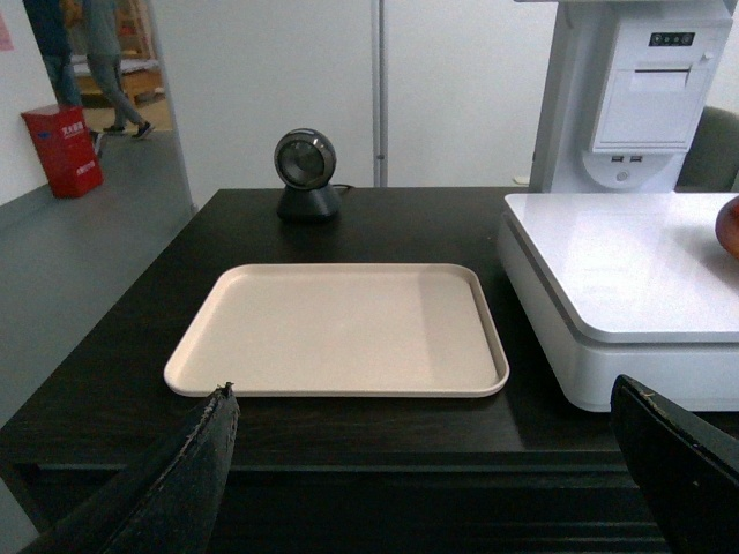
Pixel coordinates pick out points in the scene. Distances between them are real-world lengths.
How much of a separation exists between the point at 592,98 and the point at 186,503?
0.622 m

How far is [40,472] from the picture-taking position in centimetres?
36.4

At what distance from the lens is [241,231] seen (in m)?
0.691

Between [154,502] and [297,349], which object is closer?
[154,502]

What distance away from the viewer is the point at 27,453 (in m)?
0.356

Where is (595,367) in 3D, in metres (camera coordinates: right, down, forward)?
(0.157, 0.059, 0.339)

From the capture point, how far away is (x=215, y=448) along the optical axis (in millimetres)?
90

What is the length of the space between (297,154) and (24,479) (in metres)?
0.502

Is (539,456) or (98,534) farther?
(539,456)

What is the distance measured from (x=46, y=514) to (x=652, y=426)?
1.535 feet

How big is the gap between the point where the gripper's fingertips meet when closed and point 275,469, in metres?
0.288

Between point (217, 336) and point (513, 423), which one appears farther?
point (217, 336)

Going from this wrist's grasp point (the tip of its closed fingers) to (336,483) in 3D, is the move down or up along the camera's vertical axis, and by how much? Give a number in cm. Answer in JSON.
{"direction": "down", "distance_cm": 12.6}

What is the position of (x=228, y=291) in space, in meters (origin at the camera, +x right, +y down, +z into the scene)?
(-0.177, 0.005, 0.543)

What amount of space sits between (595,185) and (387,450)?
0.478 metres

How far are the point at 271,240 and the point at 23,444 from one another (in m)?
0.382

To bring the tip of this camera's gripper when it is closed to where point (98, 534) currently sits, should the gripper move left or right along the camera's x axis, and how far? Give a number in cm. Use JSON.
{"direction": "left", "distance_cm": 4.6}

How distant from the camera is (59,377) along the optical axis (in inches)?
16.55

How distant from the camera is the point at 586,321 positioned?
33.5cm

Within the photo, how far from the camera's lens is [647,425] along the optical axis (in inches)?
3.43

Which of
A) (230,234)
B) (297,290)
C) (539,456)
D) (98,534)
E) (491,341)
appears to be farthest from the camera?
(230,234)

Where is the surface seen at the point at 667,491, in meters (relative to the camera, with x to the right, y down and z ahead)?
(0.052, 0.037, 0.083)

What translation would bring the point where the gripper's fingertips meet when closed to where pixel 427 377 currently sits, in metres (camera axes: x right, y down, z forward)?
(0.033, 0.058, 0.310)

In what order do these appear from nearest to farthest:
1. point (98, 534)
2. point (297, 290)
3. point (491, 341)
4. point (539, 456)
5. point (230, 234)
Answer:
point (98, 534) → point (539, 456) → point (491, 341) → point (297, 290) → point (230, 234)

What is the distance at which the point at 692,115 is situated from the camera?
558 mm

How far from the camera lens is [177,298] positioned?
1.757 feet

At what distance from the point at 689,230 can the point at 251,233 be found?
0.549 meters
